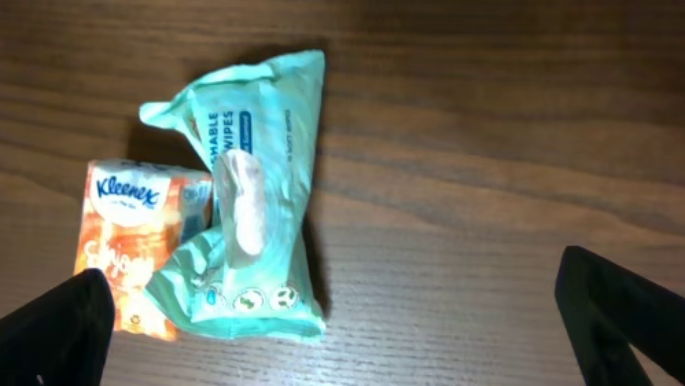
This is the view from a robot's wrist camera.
In a right-to-left scan of the image, is the small orange tissue packet at [147, 199] met after or before the midpoint?
after

Trimming the picture strip by strip from its top, does the small orange tissue packet at [147, 199] survive longer than the teal plastic wipes packet at [229, 289]?
no

If the teal plastic wipes packet at [229, 289] swapped spots with whatever lies at the centre of the frame, would the centre item head right or left?
left

